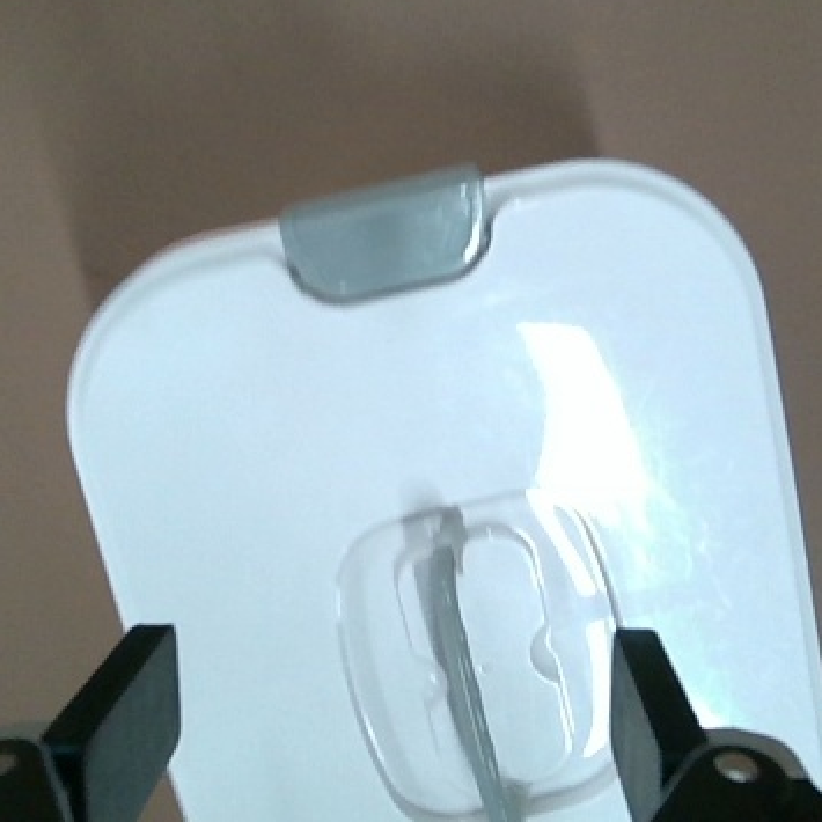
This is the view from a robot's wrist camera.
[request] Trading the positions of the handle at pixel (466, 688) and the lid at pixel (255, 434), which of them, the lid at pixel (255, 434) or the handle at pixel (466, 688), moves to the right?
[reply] the lid
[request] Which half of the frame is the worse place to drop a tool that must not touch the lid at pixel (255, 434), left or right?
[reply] left
